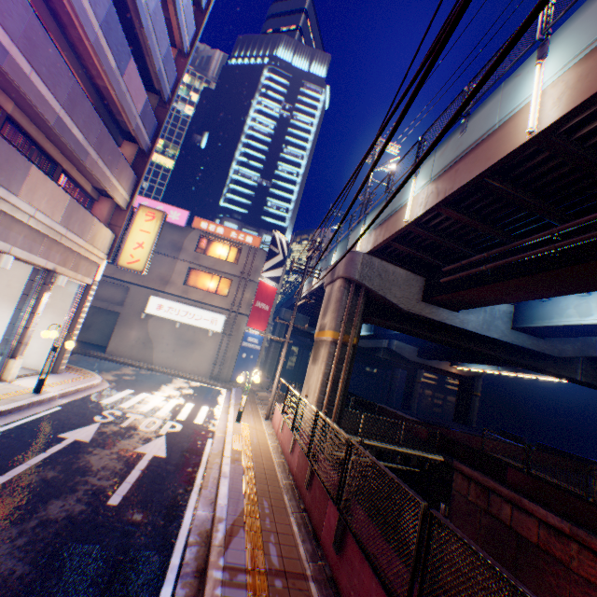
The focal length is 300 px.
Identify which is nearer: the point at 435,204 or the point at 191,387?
the point at 435,204

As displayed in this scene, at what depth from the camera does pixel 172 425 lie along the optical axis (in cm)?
1127

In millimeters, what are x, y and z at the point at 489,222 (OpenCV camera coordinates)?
(6560, -2615, 10266)

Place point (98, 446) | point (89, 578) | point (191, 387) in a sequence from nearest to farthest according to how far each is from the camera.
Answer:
point (89, 578), point (98, 446), point (191, 387)

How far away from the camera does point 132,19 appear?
40.6 ft

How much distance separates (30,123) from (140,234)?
18.8 ft

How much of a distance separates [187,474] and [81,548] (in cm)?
334

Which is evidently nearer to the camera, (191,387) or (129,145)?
(129,145)

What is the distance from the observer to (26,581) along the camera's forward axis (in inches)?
153

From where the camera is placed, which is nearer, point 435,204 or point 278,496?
point 278,496

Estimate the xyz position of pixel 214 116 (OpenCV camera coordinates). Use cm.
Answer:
(-1614, -3486, 5706)

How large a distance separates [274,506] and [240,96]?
2721 inches

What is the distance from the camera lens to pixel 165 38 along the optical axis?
13.9 metres

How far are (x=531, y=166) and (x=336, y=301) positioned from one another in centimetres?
930

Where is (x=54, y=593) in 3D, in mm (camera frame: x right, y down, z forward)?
(-3127, 3784, 3826)

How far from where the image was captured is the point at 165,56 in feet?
47.1

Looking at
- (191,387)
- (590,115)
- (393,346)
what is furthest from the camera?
(393,346)

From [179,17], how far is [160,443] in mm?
19102

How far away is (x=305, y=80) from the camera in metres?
62.1

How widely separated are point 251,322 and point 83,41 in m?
19.5

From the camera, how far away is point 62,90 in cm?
904

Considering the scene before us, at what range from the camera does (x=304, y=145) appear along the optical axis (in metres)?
60.0

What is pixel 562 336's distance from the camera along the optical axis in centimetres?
1528
